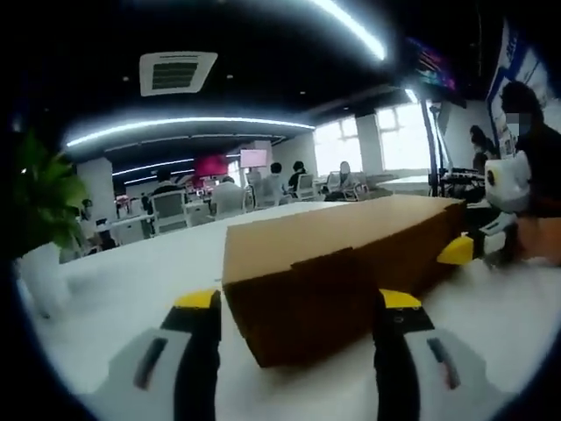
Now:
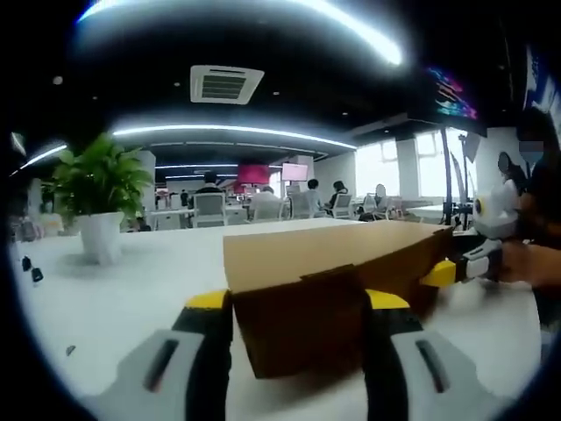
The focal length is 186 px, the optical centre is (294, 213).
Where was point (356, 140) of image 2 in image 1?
[314, 120]
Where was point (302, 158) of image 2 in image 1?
[260, 143]
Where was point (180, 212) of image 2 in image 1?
[141, 218]
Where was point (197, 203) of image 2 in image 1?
[156, 205]
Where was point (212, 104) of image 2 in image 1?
[164, 96]
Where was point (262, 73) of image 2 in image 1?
[216, 55]
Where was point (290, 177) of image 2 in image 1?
[249, 164]
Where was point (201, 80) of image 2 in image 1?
[151, 70]
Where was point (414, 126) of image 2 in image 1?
[375, 102]
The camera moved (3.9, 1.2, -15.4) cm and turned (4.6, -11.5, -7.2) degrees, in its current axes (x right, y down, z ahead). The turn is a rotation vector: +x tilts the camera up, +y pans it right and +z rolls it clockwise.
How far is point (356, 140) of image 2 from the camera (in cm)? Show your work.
Same point in image 1: (314, 120)
Lens distortion: too large to triangulate
Estimated depth ≈ 503.6 cm
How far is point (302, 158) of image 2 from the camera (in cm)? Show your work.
Same point in image 1: (260, 143)
Lens distortion: small
With the camera's turn undone = (260, 143) rotated by (-4.6, 11.5, 7.2) degrees = (306, 159)
Parallax in x = 306 - 302 = 4 px, too small to triangulate
Estimated depth ≈ 595.2 cm
